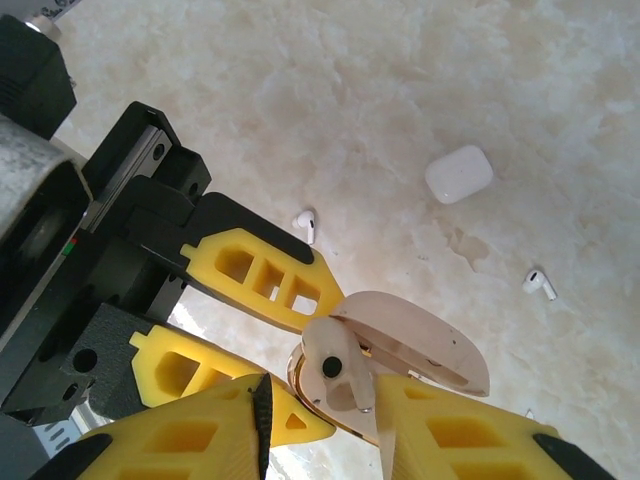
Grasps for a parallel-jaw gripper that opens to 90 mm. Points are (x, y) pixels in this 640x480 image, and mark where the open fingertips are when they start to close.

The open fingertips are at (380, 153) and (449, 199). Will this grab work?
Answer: No

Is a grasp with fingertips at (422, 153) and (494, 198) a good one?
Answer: Yes

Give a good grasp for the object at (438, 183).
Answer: [[440, 149], [472, 206]]

